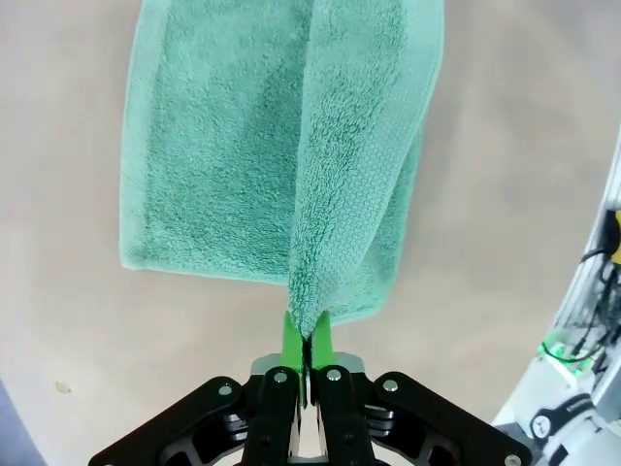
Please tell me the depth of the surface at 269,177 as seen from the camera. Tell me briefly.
Maybe 0.219 meters.
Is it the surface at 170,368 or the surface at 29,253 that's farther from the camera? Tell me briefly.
The surface at 170,368, by depth.
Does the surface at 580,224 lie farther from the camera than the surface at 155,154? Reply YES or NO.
YES
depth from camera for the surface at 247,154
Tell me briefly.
I'd say 0.212 meters.
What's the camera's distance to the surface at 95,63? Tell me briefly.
It's 0.178 meters away.
